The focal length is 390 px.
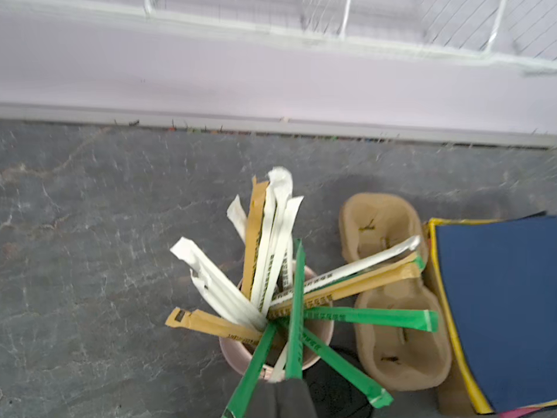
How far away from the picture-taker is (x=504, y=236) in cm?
52.1

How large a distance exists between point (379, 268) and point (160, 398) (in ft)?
0.85

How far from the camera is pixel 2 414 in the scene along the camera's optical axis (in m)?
0.38

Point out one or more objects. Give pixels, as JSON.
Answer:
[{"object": "green-wrapped straw", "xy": [298, 308]}]

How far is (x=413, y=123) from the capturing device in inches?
25.64

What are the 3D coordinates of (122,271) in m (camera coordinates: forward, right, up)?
(0.451, -0.178, -0.066)

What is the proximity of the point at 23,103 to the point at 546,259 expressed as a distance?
0.70 metres

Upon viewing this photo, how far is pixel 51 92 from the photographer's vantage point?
0.49m

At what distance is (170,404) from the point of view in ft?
1.36

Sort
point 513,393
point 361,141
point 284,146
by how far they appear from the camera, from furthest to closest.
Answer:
point 361,141
point 284,146
point 513,393

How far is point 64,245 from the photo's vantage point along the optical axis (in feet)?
1.46

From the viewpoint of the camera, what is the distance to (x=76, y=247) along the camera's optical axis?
448 mm

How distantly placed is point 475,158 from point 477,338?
0.968 feet

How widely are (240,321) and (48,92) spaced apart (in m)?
0.38

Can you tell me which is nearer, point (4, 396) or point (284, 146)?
point (4, 396)

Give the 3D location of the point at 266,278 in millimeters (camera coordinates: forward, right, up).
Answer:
(359, -11, -57)

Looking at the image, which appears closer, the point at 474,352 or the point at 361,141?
the point at 474,352

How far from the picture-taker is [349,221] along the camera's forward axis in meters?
0.48
